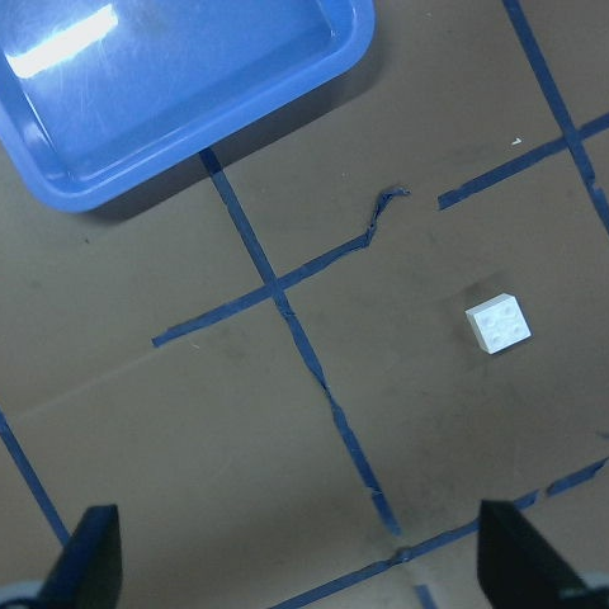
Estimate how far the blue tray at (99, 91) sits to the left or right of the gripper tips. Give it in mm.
I need to move sideways to line up with the blue tray at (99, 91), and the move is 124 mm left.
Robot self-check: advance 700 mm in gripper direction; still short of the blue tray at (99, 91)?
nope
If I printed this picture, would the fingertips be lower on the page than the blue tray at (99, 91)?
Yep.
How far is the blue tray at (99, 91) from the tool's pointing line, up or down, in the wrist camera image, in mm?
Relative to where the jaws point in the wrist view, the blue tray at (99, 91) is 181 mm up.
